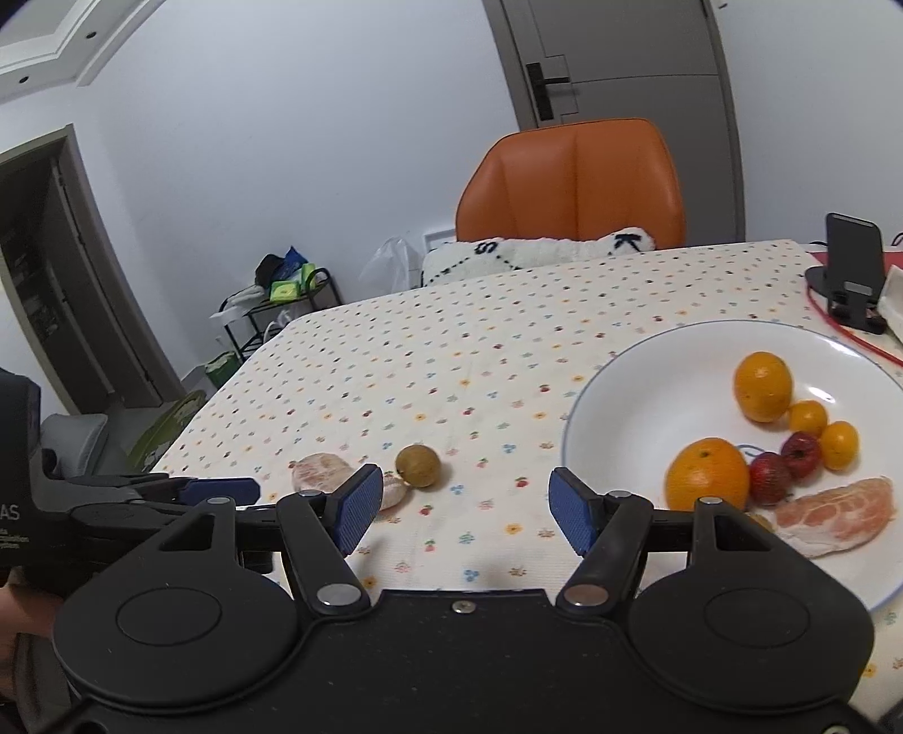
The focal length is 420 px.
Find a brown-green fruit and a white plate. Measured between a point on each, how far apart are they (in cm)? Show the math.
Brown-green fruit: at (418, 464), depth: about 23.8 cm
White plate: at (666, 393), depth: about 23.1 cm
Gap in the image plane: about 15.2 cm
Depth gap = 23.8 - 23.1 = 0.7 cm
Distance = sqrt(gap in the image plane^2 + depth gap^2) = sqrt(15.2^2 + 0.7^2) = 15.2 cm
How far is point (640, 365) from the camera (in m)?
0.23
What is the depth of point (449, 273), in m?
0.79
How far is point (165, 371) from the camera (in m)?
2.23
